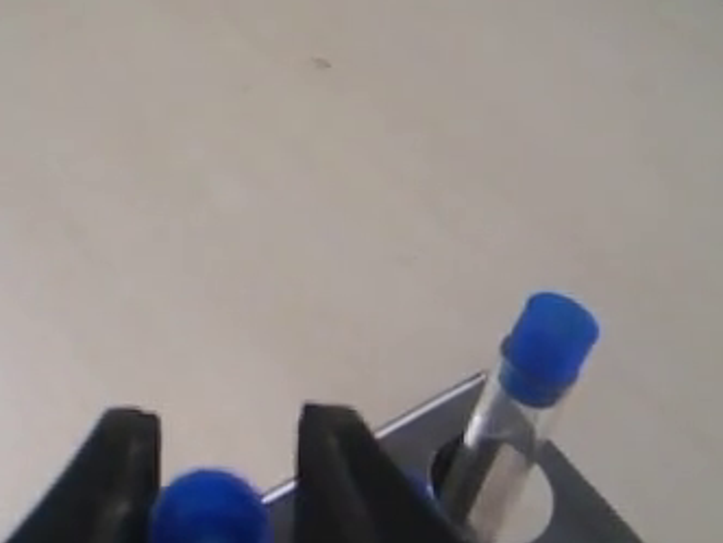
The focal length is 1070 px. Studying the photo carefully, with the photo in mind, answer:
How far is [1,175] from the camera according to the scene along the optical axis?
13.17 inches

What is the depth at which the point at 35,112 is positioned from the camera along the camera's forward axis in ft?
1.171

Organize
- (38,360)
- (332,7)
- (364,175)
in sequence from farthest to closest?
1. (332,7)
2. (364,175)
3. (38,360)

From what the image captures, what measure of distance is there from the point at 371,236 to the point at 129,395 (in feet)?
0.323

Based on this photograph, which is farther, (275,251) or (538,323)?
(275,251)

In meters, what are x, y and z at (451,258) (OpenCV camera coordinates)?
(0.028, -0.004, 0.347)

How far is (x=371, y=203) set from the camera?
0.357m

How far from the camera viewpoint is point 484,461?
192 mm

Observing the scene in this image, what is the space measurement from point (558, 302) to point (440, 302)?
16.1 centimetres

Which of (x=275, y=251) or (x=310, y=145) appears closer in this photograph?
(x=275, y=251)

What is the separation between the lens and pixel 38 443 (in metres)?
0.276

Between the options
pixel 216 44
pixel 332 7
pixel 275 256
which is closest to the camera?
pixel 275 256

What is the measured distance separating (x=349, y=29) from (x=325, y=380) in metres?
0.169

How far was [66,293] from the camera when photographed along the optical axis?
1.014 ft

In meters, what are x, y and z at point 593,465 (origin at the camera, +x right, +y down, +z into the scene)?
(0.062, 0.052, 0.306)

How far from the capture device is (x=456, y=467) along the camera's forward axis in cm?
19.1

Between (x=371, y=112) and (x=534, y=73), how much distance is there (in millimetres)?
74

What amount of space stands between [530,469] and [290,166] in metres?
0.189

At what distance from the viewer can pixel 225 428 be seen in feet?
0.951

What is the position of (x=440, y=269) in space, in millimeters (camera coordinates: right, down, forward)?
(25, -1, 343)

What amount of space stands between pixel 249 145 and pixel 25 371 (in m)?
0.117

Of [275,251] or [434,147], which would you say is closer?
[275,251]

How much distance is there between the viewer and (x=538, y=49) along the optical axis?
432 mm
